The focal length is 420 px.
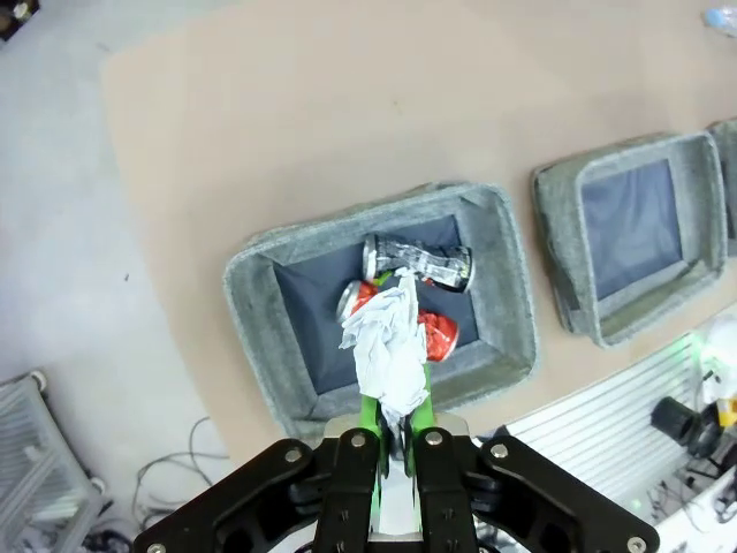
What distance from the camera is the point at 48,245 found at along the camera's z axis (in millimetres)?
1179

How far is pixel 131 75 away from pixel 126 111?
0.04 metres

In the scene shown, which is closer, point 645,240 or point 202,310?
point 202,310

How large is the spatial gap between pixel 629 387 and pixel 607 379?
0.07 m

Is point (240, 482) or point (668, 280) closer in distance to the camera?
point (240, 482)

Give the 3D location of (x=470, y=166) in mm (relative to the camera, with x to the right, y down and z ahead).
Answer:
(112, -132, 454)

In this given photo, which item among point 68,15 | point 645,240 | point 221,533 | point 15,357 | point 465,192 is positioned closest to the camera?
point 221,533

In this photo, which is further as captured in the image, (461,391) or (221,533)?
(461,391)

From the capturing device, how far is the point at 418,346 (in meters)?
0.13

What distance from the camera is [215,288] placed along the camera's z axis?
0.44m

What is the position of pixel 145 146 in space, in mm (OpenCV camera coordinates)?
(-255, -153, 405)

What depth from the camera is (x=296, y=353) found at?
18.20 inches

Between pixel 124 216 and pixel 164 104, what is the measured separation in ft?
3.27

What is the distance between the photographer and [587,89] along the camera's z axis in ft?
1.49

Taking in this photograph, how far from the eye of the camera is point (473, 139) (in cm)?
44.9

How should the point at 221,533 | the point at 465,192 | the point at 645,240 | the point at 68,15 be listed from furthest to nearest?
the point at 68,15
the point at 645,240
the point at 465,192
the point at 221,533

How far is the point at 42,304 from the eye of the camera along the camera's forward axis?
1207mm

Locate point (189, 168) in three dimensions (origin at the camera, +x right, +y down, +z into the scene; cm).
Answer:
(-20.0, -12.5, 41.7)

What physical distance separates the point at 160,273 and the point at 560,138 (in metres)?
0.50

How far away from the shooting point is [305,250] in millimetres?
438

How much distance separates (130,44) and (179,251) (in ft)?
4.06

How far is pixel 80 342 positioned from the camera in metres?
1.25

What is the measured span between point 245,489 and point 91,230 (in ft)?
4.80
